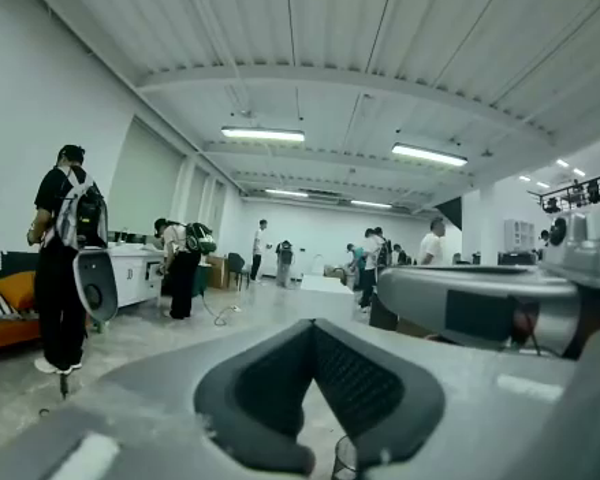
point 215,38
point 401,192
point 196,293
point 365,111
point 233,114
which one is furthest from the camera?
point 401,192

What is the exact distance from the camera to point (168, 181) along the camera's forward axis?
319.6 centimetres

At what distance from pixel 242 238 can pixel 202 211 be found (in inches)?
55.25

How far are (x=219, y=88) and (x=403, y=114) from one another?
7.454 feet

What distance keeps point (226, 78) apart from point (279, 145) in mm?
1815

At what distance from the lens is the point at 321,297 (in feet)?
8.818

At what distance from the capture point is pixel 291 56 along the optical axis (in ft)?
4.910

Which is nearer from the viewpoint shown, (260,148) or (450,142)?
(450,142)

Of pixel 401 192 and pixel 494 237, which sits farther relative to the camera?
pixel 401 192

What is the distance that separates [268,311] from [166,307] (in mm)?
1539

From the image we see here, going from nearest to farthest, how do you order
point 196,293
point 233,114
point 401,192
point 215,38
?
point 215,38 < point 233,114 < point 196,293 < point 401,192

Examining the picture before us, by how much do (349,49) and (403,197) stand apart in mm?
3967

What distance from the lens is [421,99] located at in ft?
5.022

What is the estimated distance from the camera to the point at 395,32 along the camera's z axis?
1.049 meters

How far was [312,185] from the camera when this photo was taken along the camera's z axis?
15.649 ft

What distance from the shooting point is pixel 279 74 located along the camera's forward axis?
5.262ft

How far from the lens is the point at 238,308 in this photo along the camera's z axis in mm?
3171

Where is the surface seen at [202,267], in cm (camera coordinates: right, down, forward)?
(-170.1, 50.3, 348.1)

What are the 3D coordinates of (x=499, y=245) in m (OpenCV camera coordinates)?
(3.527, 0.195, 2.805)

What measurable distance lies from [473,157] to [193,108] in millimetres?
4445

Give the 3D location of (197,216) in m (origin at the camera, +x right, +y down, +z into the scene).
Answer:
(-2.292, -0.484, 4.350)

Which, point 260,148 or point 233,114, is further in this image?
point 260,148

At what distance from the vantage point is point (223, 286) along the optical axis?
14.069ft
